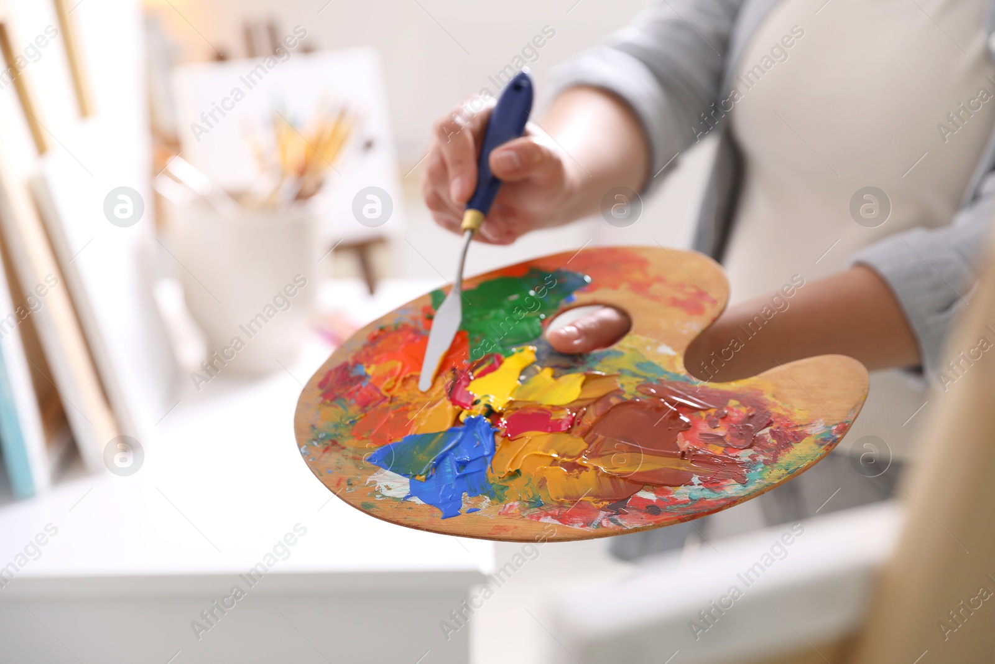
the wooden palette measured length - 0.260 metres.
the wooden palette/the blue knife handle closer to camera - The wooden palette.
the blue knife handle_width - 0.018 metres.
depth of the brush holder cup - 0.668 metres.
the blue knife handle at <497, 137> to the brush holder cup at <249, 282> dist - 0.261 metres.
the brush holder cup width estimate - 0.101 metres.
